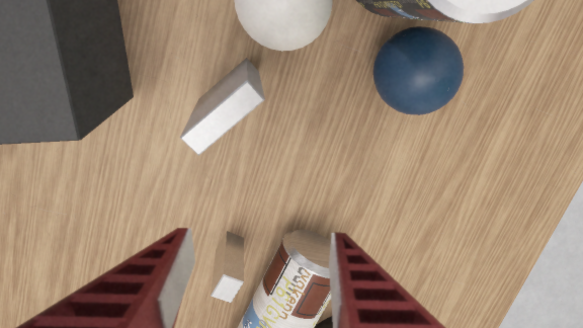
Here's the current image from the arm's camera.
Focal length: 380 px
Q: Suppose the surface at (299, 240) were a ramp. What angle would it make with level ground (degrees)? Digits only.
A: 90
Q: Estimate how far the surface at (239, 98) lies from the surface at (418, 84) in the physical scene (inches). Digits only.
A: 4.2
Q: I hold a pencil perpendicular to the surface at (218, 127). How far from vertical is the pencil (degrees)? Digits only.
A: 0
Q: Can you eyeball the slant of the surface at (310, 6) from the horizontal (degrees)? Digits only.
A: 25
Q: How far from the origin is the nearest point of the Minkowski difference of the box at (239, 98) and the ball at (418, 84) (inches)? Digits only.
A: 2.9
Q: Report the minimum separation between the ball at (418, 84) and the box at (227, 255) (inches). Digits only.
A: 5.9
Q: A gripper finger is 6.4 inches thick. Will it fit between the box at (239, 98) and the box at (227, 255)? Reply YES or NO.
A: NO
